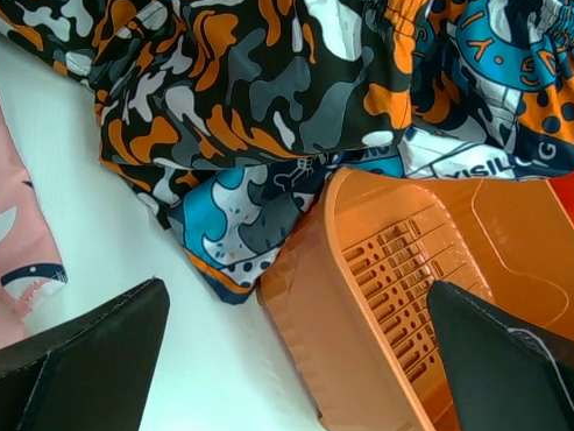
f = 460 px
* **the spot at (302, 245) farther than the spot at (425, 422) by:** 6.8 centimetres.
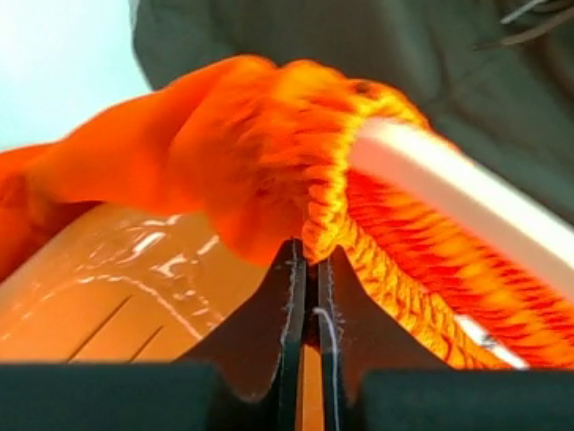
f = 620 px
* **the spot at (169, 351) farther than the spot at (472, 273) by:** 28.6 centimetres.
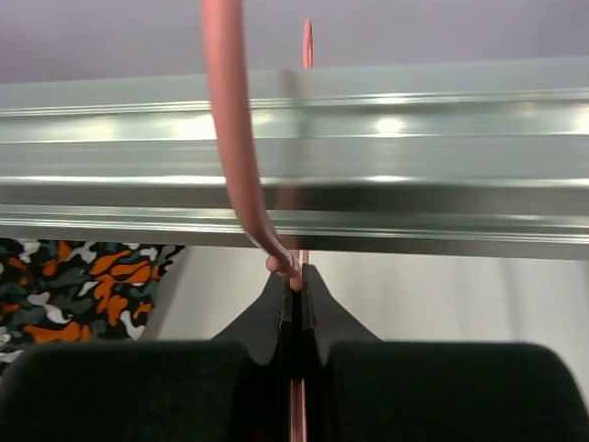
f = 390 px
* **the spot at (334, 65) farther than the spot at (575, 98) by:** 33.1 centimetres.
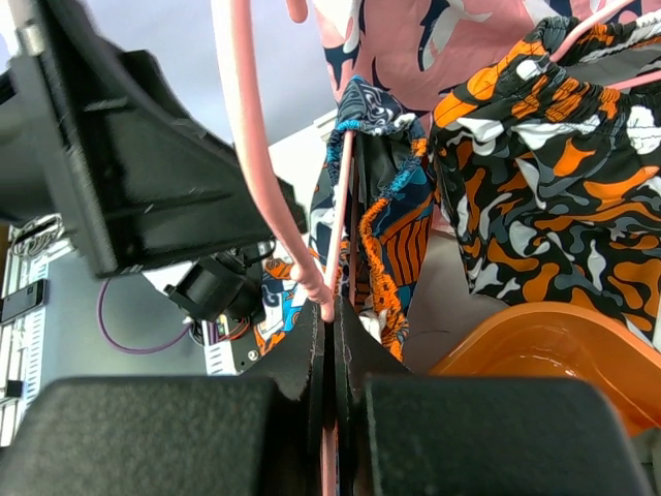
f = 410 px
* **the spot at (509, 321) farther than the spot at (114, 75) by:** 18.4 centimetres.
